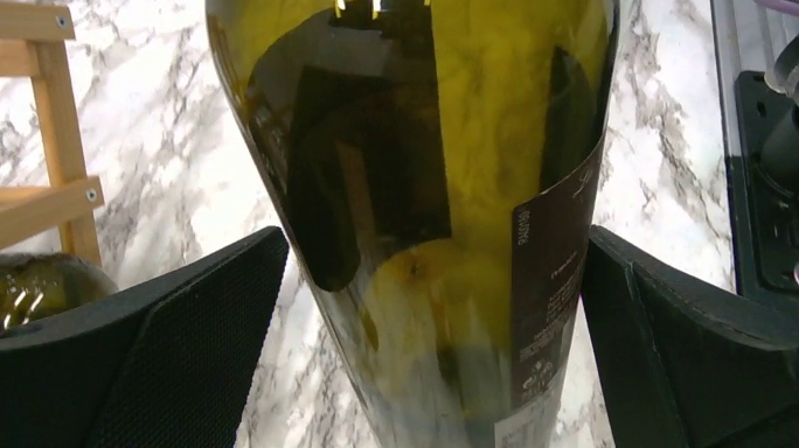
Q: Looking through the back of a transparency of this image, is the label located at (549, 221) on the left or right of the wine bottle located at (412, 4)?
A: left
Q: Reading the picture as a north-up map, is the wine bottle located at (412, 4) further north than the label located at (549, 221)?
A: yes
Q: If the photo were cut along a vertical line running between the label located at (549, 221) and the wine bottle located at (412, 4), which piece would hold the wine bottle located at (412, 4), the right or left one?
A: left
